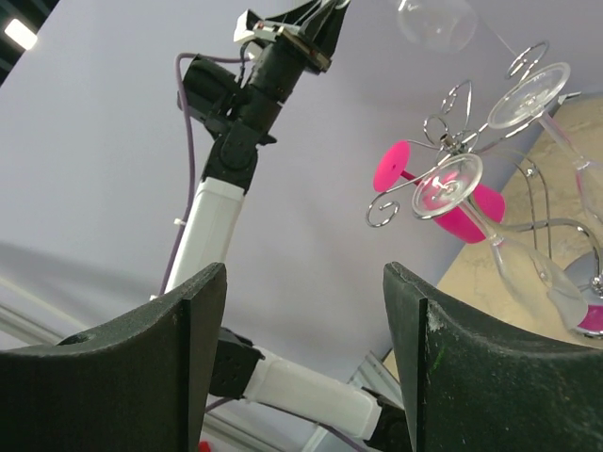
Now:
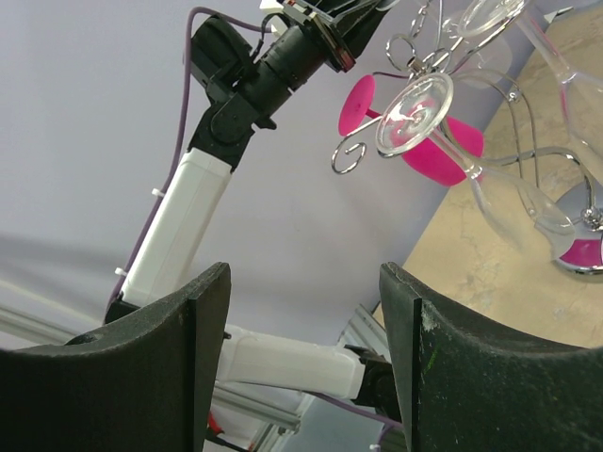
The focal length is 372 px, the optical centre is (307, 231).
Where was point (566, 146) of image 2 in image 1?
[577, 217]
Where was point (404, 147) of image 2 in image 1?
[437, 211]
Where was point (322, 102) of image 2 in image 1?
[351, 157]
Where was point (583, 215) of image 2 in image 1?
[591, 282]
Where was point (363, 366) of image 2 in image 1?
[379, 408]
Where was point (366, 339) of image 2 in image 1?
[375, 386]
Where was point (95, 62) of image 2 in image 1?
[153, 107]
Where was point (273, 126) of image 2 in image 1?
moved
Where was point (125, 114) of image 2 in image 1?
[173, 153]
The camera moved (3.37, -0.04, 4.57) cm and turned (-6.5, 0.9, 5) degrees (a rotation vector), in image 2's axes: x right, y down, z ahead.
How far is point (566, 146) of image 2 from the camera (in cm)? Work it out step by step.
Same point in image 1: (577, 217)
Lens distortion: small
Corrected for the turn = (577, 217) rotated by (6.5, -0.9, -5) degrees = (568, 151)
Disparity in y = 151 - 146 = 5 px, too small to triangulate
Estimated depth ≈ 56.4 cm
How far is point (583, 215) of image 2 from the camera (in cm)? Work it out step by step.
Same point in image 1: (591, 282)
Lens distortion: small
Corrected for the turn = (591, 282) rotated by (6.5, -0.9, -5) degrees = (582, 215)
Disparity in x = 582 - 583 = -1 px, too small to triangulate
Estimated depth ≈ 45.7 cm
